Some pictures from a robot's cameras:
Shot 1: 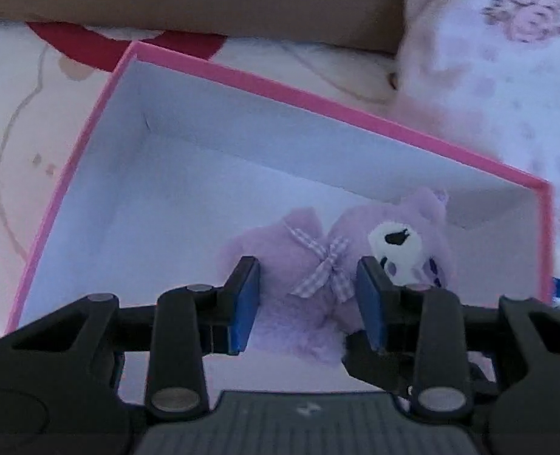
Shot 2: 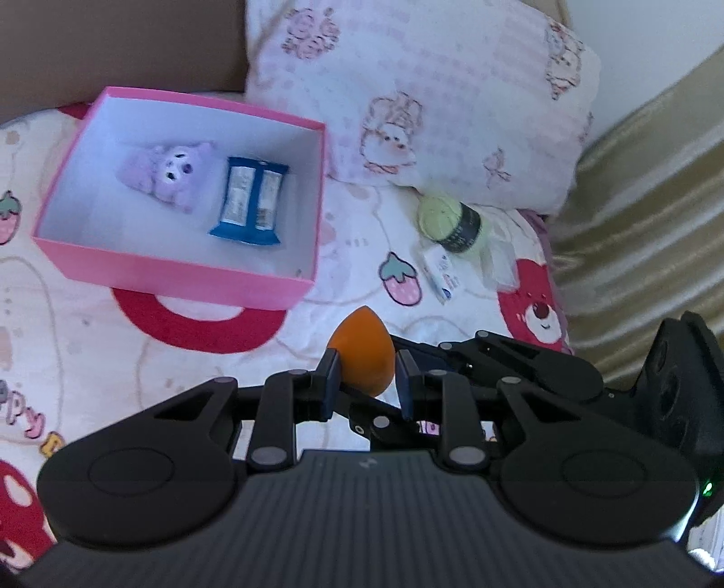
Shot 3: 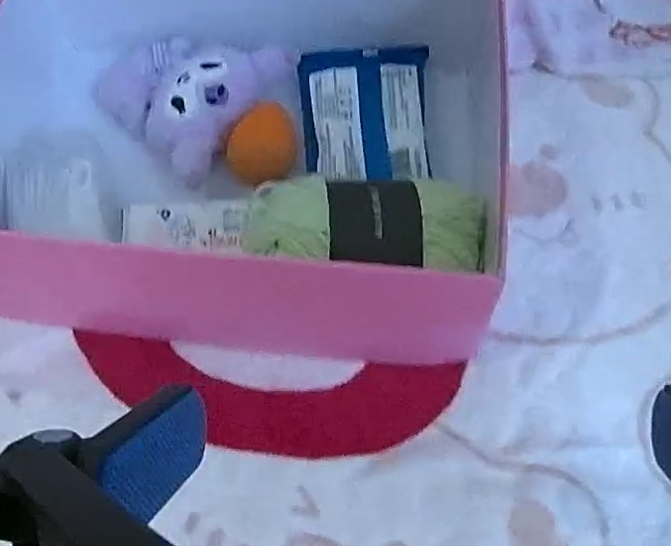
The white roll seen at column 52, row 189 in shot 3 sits 408 mm from the camera.
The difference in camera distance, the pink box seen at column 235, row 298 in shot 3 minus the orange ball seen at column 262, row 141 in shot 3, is -83 mm.
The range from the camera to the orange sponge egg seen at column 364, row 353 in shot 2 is 158 mm.
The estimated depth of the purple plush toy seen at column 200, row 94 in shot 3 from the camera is 418 mm.
